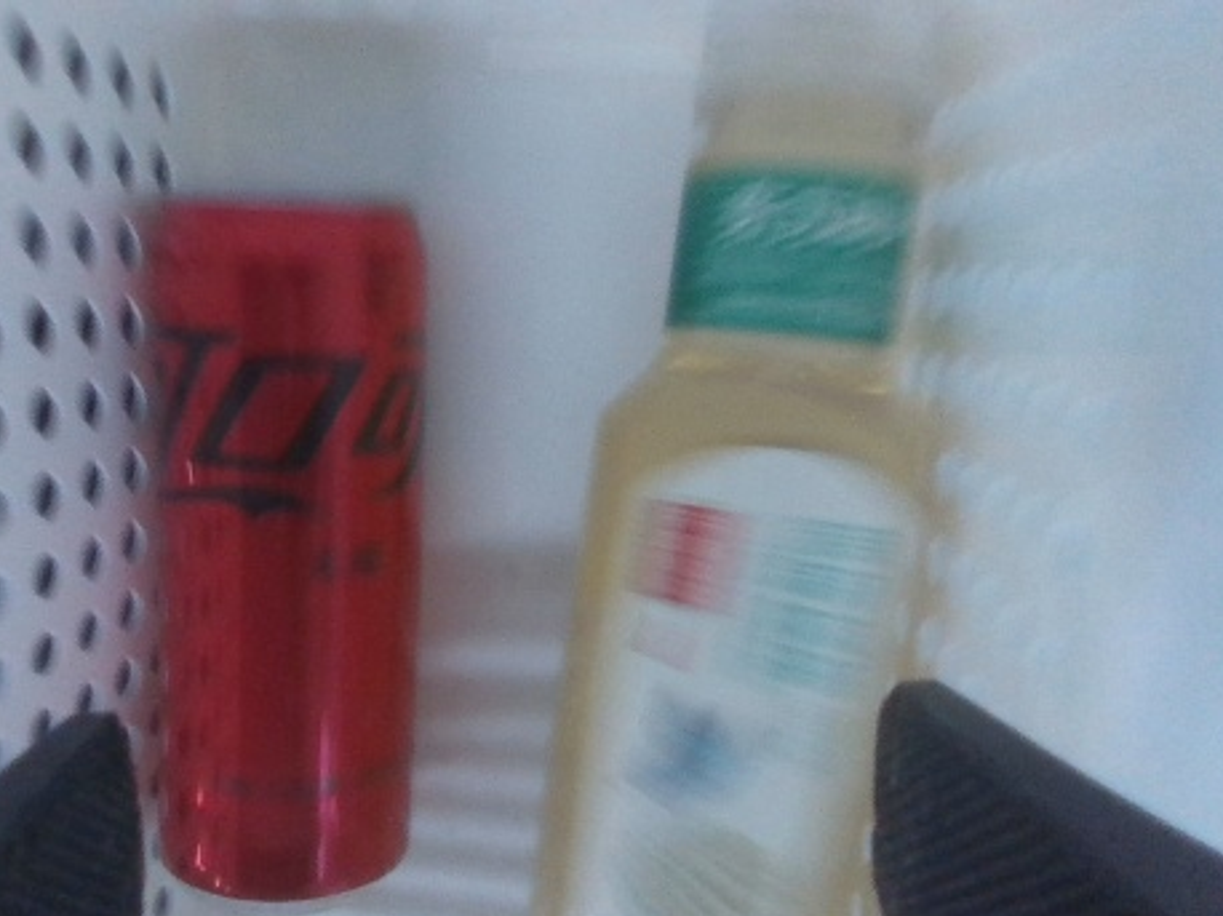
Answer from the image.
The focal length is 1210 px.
Determine the physical width of the red soda can.
=> Something like 50mm.
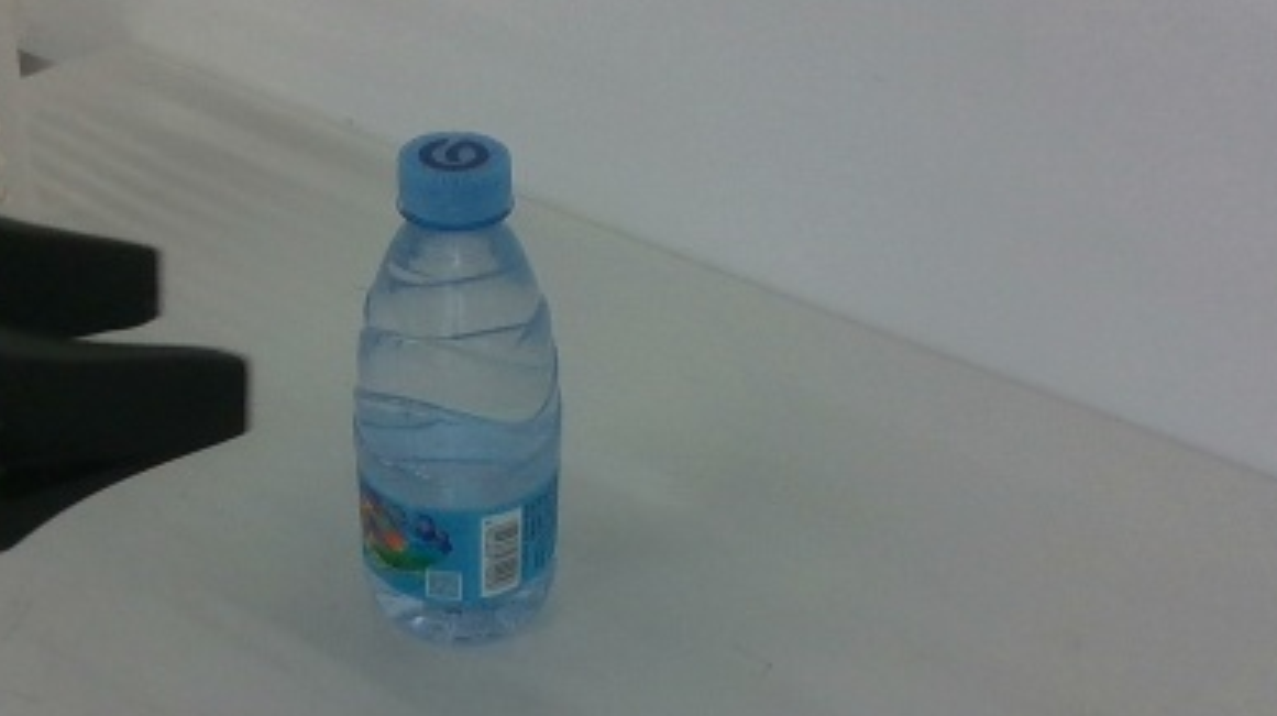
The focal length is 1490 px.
Determine the physical width of the bottle.
=> Something like 61mm.
